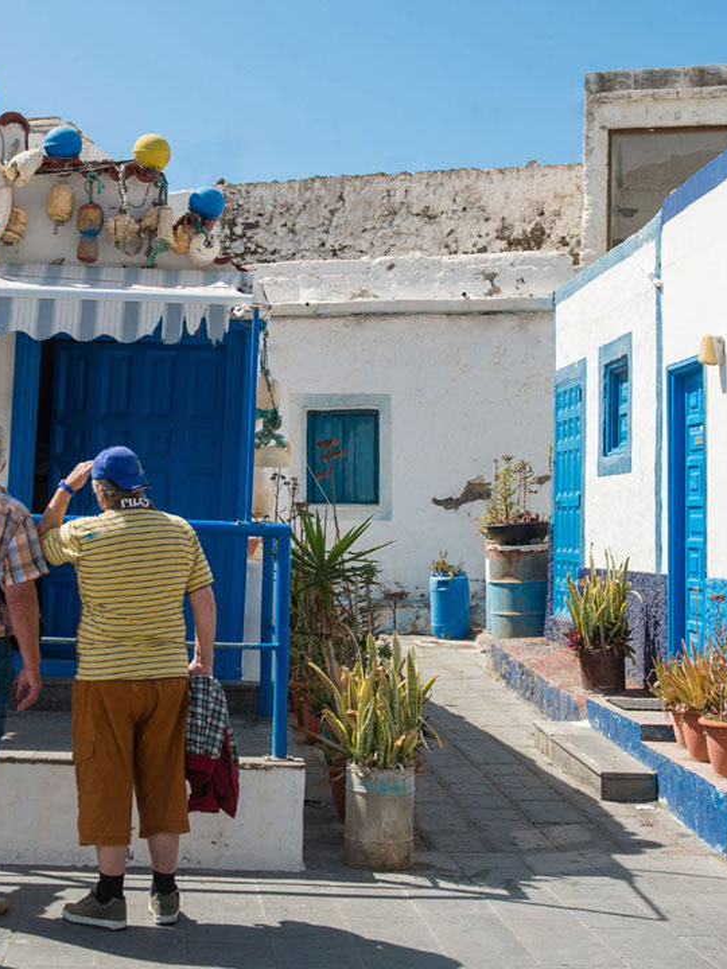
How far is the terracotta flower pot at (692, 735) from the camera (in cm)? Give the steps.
Edge pixels: (684, 709), (698, 761)
Real span ≈ 27.8 cm
Span in pixels = √((698 − 684)² + (761 − 709)²) = 54 px
Focal length ≈ 1270 px
Depth = focal length × real span / span in pixels = 1270 × 27.8 / 54 = 653.8 cm
